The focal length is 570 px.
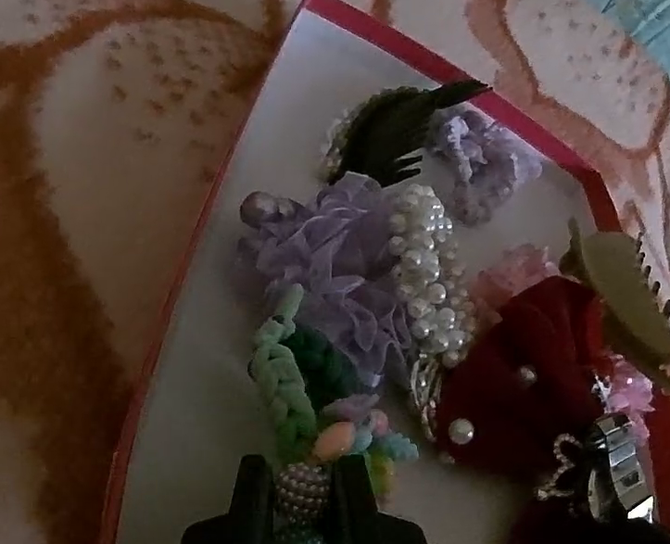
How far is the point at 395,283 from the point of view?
17.2cm

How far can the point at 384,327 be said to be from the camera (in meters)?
0.164

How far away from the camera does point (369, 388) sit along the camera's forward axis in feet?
0.510

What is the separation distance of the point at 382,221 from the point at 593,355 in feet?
0.276

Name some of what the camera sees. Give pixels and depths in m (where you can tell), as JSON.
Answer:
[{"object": "pearl band", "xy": [430, 269]}, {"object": "red velvet bow", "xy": [531, 360], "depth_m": 0.174}, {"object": "pastel beaded bracelet", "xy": [301, 492]}, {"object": "shallow red-rimmed box", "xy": [188, 287], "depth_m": 0.153}]

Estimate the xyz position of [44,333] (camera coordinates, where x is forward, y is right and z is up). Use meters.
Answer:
(0.135, -0.075, -0.015)

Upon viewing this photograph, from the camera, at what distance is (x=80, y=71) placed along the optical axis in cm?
19.8

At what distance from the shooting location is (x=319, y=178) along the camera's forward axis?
219mm

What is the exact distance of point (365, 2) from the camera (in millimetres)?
365

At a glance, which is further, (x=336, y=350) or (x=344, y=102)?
(x=344, y=102)

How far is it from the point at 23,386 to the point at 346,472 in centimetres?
8.0

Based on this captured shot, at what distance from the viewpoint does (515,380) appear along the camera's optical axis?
17.3 cm

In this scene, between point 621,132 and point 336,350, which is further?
point 621,132

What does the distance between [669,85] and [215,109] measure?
48.4cm

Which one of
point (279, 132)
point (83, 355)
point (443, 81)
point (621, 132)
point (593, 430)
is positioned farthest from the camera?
point (621, 132)

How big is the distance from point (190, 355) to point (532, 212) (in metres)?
0.215

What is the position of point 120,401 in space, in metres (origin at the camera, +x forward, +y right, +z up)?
(0.135, -0.054, -0.032)

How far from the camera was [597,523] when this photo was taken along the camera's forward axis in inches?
6.00
